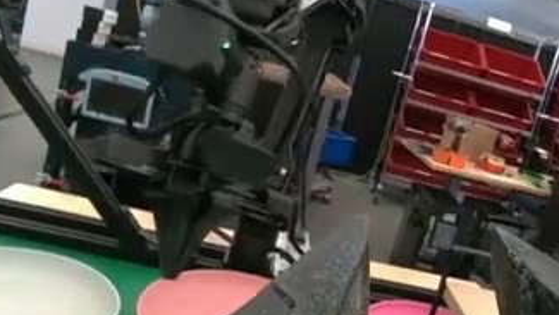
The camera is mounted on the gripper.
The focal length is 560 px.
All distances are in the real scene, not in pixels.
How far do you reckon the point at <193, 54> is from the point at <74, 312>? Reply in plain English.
Estimated: 279 millimetres.
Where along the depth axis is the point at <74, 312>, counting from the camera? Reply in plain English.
Roughly 551 millimetres from the viewpoint.
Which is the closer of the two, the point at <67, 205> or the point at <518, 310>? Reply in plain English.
the point at <518, 310>
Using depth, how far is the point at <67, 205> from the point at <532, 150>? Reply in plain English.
I get 3100 millimetres.
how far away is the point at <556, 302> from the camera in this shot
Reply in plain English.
I'd say 70 millimetres.
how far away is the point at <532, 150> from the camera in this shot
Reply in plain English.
Somewhere near 3282 millimetres.
